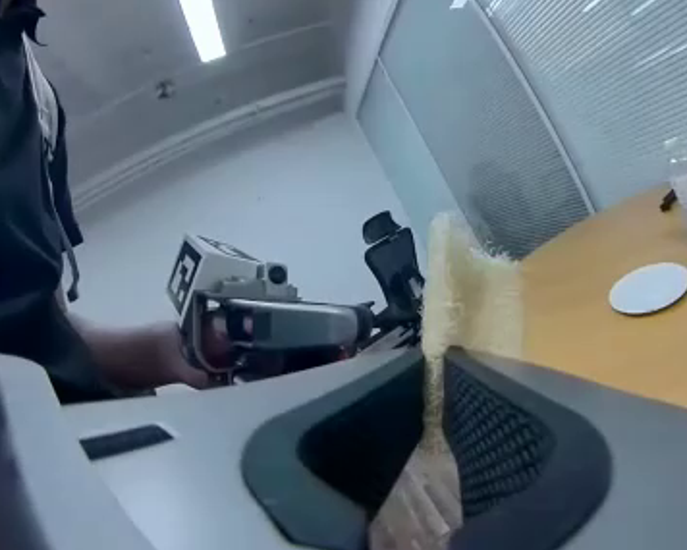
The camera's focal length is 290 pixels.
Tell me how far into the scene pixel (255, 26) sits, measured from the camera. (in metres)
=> 2.35 m, roughly.
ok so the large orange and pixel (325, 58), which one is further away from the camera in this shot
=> I can't tell, because I don't see any large orange.
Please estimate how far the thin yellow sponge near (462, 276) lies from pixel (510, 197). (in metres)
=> The distance is about 1.68 m.
